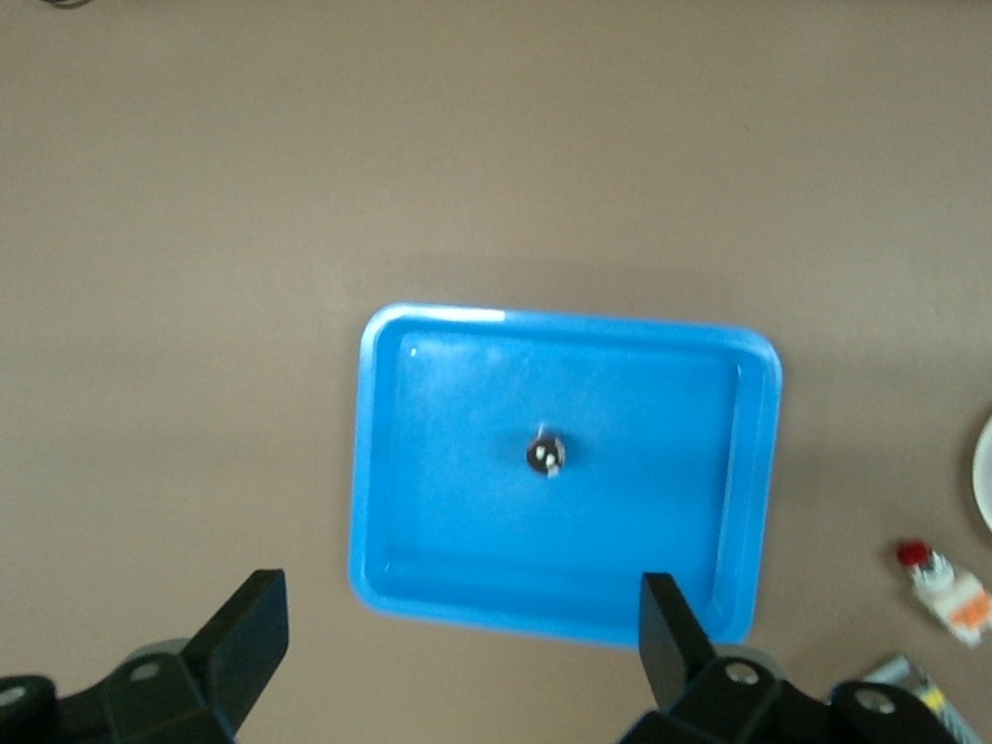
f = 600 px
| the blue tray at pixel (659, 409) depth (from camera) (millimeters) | 496 |
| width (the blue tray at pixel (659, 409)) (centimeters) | 33 |
